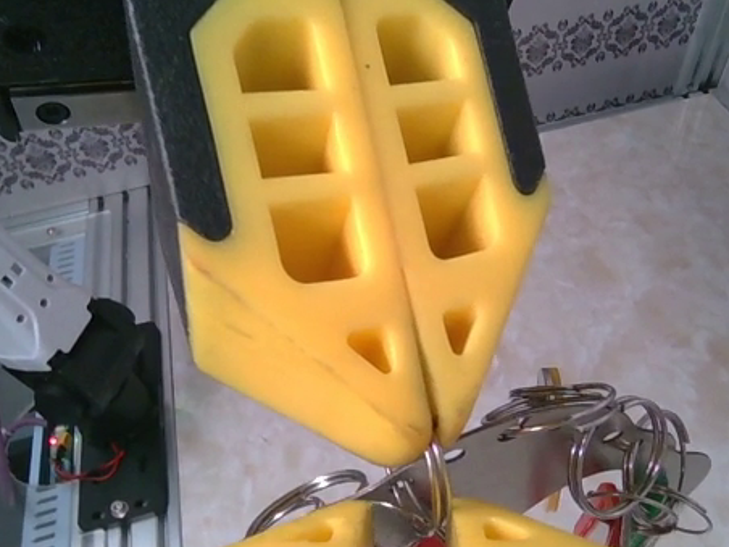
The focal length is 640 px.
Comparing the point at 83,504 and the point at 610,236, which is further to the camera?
the point at 610,236

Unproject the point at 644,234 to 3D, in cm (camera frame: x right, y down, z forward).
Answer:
(30.0, -4.1, 66.2)

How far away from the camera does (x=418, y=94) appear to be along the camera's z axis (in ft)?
0.283

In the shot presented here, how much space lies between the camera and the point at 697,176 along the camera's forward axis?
2.318ft

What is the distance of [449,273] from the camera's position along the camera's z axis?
0.083 meters

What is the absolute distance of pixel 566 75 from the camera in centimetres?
81.6

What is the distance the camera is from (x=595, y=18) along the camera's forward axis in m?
0.763

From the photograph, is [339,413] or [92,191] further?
[92,191]

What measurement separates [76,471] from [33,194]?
1.197ft

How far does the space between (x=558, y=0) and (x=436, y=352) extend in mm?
765

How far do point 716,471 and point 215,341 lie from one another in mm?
534

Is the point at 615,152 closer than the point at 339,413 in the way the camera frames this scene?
No

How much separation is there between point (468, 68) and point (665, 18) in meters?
0.839

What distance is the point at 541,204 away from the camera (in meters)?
0.089

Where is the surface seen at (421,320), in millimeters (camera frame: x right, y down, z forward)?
(7, 6, 80)

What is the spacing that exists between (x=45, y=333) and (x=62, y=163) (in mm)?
362

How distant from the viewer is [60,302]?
464 mm

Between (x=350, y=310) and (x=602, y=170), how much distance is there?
2.364 feet

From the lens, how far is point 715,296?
0.601 meters

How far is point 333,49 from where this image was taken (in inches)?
3.29

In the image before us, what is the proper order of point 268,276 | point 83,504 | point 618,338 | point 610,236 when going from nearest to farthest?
1. point 268,276
2. point 83,504
3. point 618,338
4. point 610,236

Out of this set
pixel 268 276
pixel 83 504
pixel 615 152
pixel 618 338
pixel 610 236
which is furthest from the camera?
pixel 615 152

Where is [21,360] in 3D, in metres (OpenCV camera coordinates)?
(-0.236, 0.061, 0.451)
